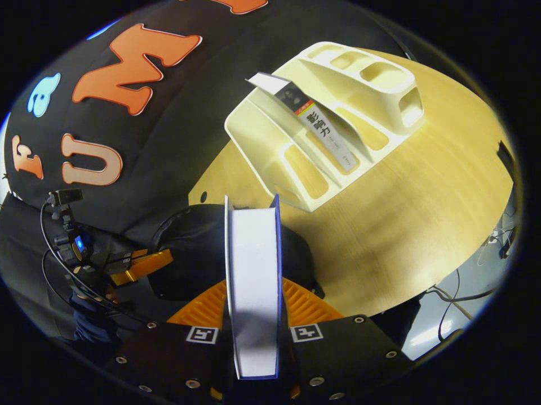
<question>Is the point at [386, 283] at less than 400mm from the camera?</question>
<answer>Yep.</answer>
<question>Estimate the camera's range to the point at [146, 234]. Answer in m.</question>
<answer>It's 0.85m away.</answer>
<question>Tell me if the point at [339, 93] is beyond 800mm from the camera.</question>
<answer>Nope.</answer>
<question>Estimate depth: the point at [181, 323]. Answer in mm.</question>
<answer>Somewhere near 67mm.</answer>
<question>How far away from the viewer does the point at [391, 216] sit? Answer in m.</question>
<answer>About 0.25m from the camera.</answer>
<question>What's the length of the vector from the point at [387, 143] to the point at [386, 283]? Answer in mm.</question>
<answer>~283mm</answer>
